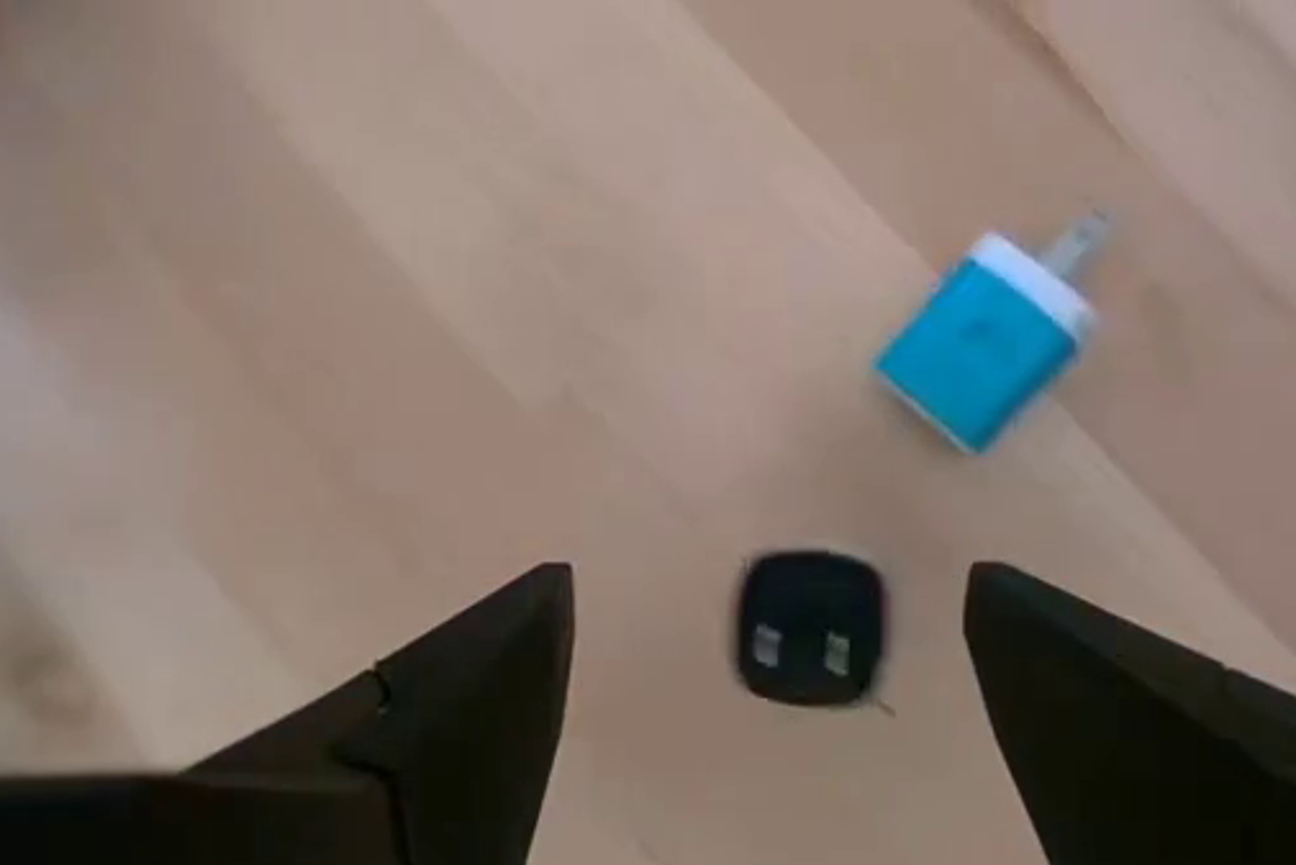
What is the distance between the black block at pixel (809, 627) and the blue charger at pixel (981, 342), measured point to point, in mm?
63
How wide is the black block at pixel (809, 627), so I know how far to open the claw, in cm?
2.8
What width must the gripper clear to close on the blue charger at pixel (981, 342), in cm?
2.8
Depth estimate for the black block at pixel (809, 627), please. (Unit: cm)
15.3
